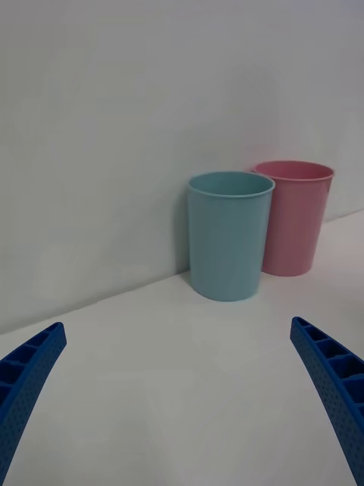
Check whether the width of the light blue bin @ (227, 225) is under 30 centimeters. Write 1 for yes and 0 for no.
1
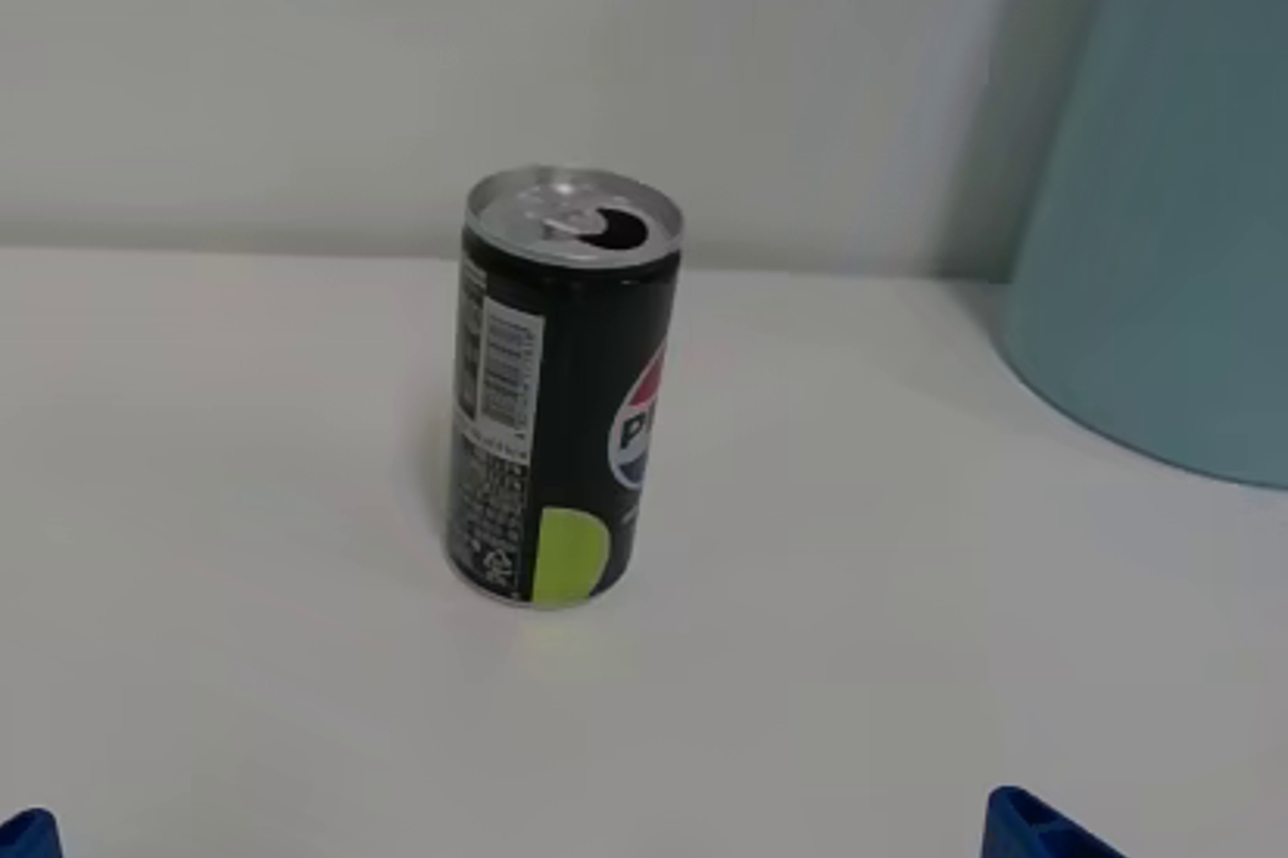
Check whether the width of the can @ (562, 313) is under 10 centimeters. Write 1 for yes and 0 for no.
1
